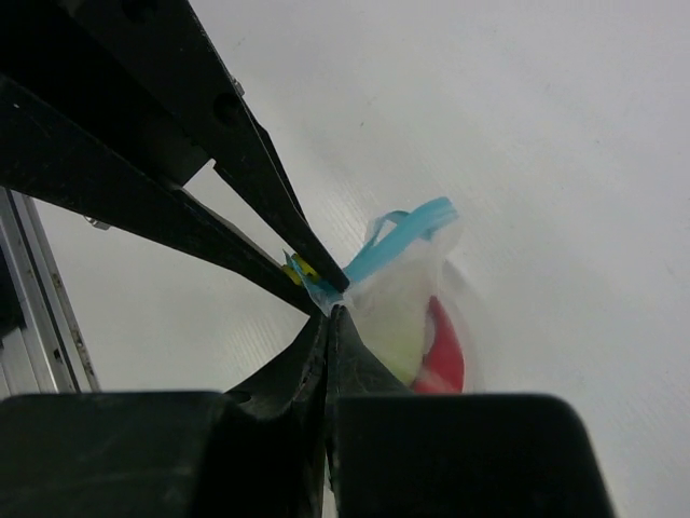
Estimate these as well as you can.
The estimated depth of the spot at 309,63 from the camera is 42.3 cm.
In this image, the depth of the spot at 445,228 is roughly 34.9 cm.
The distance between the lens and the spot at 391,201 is 36.6 cm.
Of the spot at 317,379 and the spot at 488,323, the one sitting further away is the spot at 488,323.
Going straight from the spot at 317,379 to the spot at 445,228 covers 28.1 cm.
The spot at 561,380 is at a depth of 30.4 cm.
